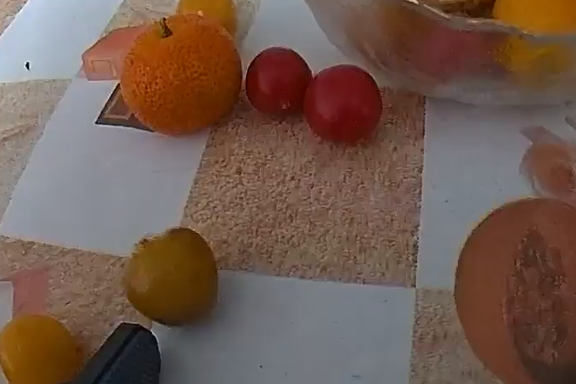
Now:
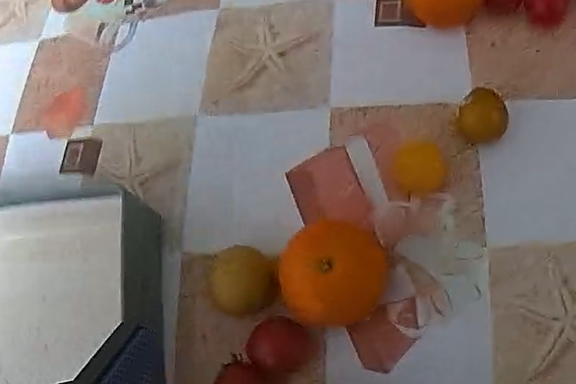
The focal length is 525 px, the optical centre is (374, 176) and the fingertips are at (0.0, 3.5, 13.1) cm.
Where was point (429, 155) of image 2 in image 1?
[49, 334]
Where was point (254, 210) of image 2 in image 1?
out of view
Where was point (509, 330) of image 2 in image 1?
out of view
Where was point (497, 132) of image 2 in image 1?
[189, 317]
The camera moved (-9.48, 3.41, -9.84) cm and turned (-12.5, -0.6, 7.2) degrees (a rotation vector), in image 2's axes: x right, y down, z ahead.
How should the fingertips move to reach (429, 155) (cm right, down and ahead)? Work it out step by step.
Same point in image 1: (49, 334)
Lens distortion: too large to triangulate
Estimated depth ≈ 20.5 cm
Right of the camera = (x - centre x) · depth / focal length = (429 - 374) · 20.5 / 525 = 2.1 cm
Down from the camera = (y - centre y) · depth / focal length = (155 - 176) · 20.5 / 525 = -0.8 cm
Offset = (right, down, depth) - fingertips = (2.1, -0.8, 20.5) - (0.0, 3.5, 13.1) = (2.1, -4.3, 7.4) cm
Is that point where the fingertips would close? no
